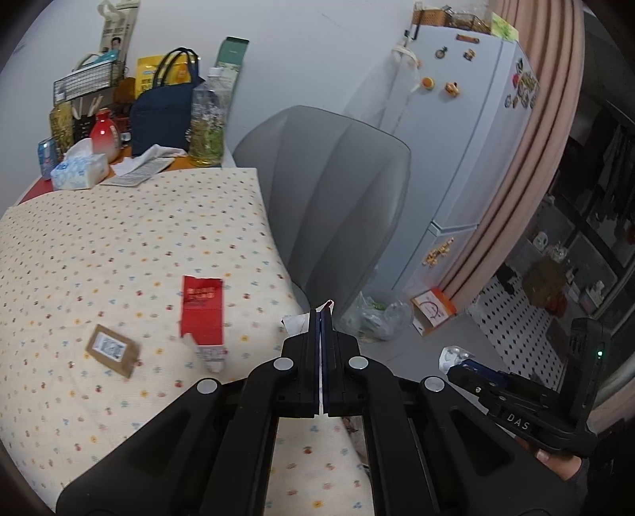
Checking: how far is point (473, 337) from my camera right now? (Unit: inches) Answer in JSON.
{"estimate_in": 50.0}
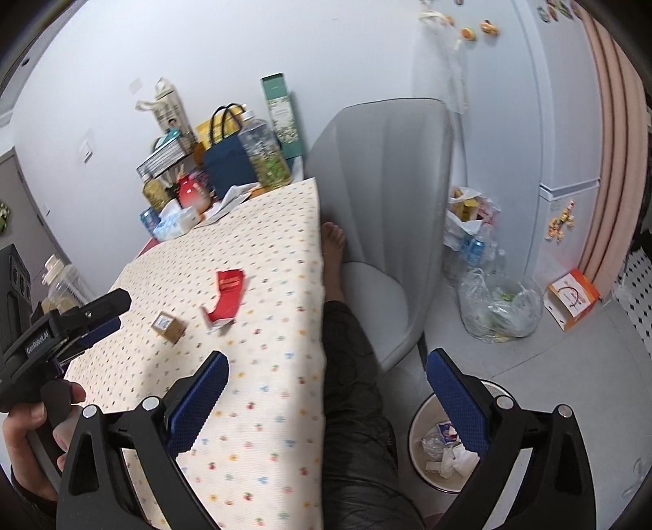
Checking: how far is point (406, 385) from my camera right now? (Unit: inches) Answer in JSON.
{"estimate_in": 34.0}
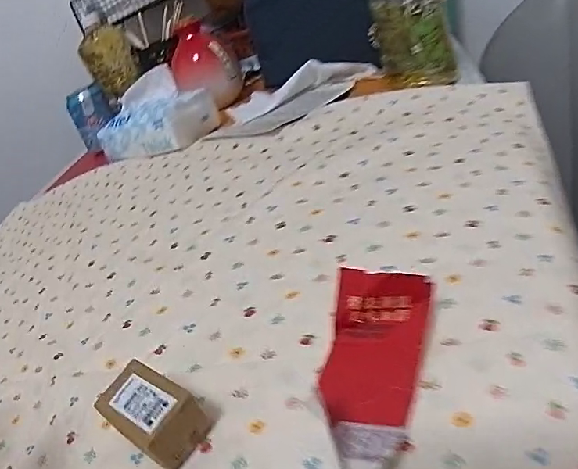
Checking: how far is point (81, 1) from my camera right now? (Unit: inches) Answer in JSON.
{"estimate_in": 32.1}
